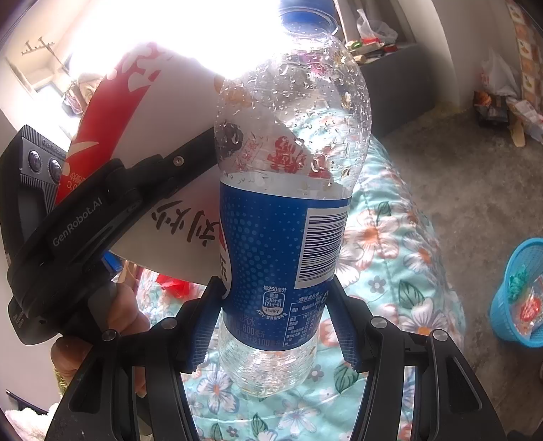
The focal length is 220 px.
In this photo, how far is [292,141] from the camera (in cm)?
7.0

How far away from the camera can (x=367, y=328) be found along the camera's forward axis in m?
0.069

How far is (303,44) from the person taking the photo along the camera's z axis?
0.065 metres

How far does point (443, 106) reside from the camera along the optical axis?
2.731 feet

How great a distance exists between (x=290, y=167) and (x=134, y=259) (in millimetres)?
99

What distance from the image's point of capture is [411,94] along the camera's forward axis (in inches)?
32.61

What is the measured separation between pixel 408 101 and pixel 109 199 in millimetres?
1257

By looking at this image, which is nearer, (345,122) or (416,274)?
(345,122)

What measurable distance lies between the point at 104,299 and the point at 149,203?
0.237 ft

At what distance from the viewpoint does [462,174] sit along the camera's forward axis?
24.58 inches

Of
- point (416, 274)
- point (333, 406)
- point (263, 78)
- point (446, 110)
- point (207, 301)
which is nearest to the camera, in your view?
point (263, 78)

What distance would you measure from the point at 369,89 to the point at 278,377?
1.088 metres

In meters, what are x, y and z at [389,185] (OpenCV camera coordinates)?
(0.166, -0.051, 0.278)

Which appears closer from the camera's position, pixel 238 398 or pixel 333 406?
pixel 333 406

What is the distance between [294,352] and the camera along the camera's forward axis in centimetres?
10.1

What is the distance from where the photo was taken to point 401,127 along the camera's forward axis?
94.6cm

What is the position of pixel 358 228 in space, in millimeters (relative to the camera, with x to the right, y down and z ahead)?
(101, 8, 244)

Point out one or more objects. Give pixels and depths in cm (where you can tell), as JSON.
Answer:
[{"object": "floral quilt", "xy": [395, 260], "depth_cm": 20.5}, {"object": "blue plastic basket", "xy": [527, 296]}, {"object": "upright clear plastic bottle", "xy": [288, 118]}]
